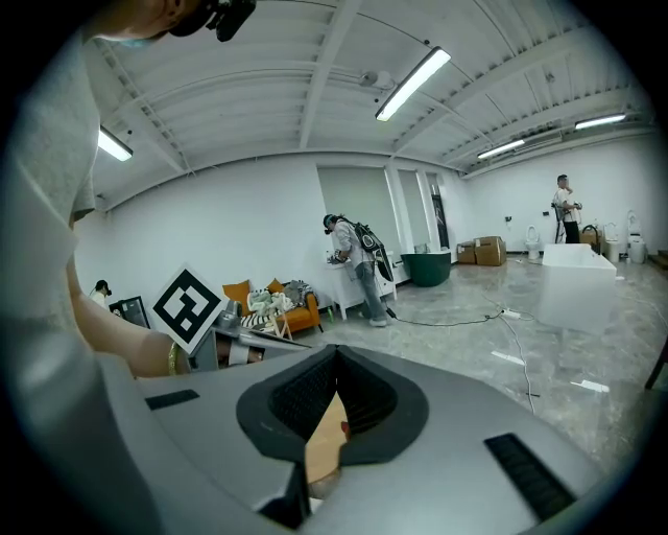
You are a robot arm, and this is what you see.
Q: Seen from the camera, which is farther off, pixel 452,176 or pixel 396,211?
A: pixel 452,176
Q: Depth reading at pixel 325,274? In cm, please. Roughly is fine. Just the number.
A: 253
Q: What is the distance between the camera and pixel 439,222? In cm, please. Roughly is fine. Just the number.
A: 380
Q: need distance pixel 325,274 to pixel 203,193
In cm, please. Roughly is fine. Just the number.
A: 234
Q: Can you tell how far pixel 222,158 is from the camera? In cm, please. Roughly is fine. Just the number.
A: 179
